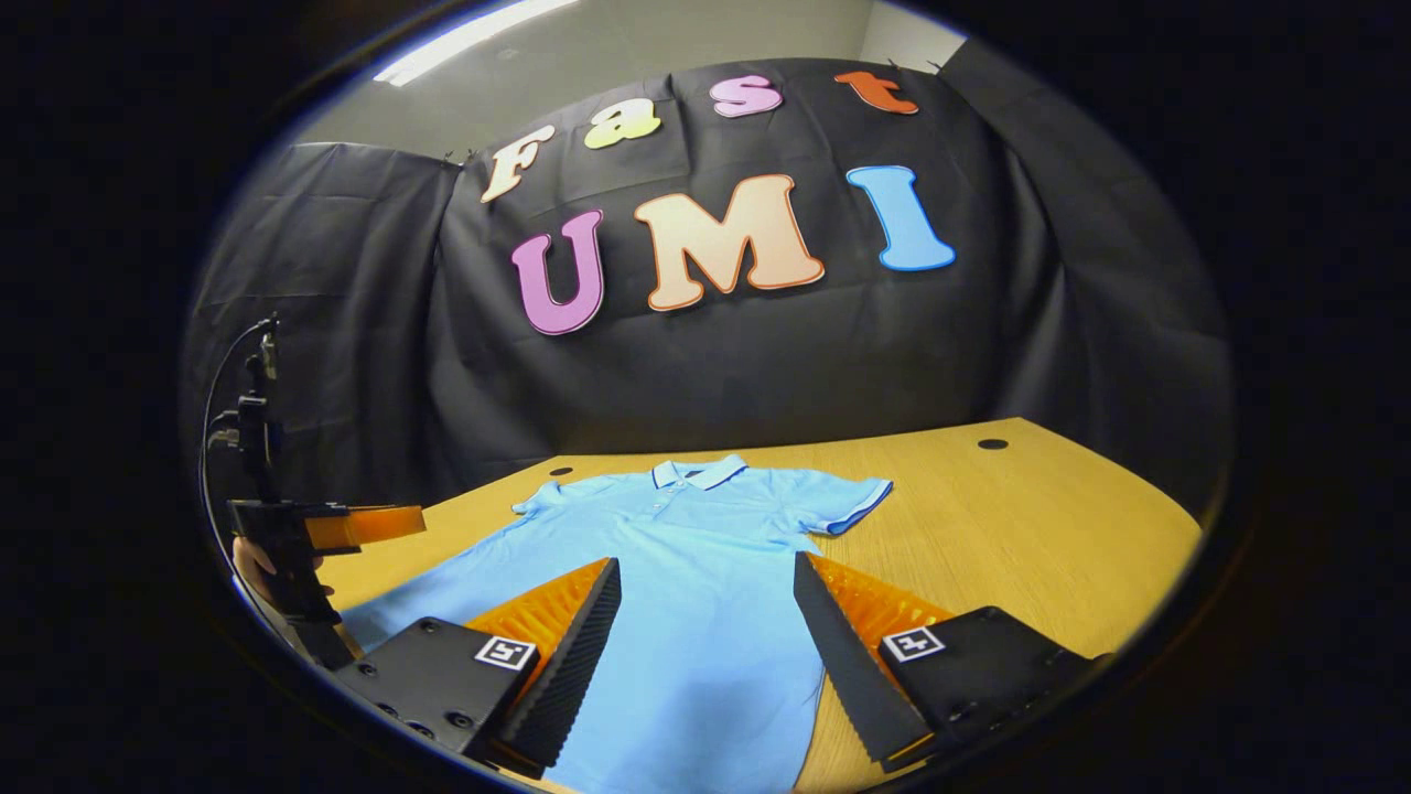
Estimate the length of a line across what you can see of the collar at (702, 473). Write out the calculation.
Physical size ≈ 15.0 cm
Endpoints: (653, 477), (741, 470)
Size in the image = sqrt((741 - 653)^2 + (477 - 470)^2) = 88 px
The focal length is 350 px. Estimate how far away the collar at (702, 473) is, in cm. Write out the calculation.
Depth = focal length * physical size / size in the image = 350 * 15.0 / 88 = 59.7 cm
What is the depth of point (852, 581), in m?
0.110
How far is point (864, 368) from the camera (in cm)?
62.5
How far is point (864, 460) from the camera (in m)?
0.531
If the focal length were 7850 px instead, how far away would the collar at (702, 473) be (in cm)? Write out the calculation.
Depth = focal length * physical size / size in the image = 7850 * 15.0 / 88 = 1338.1 cm
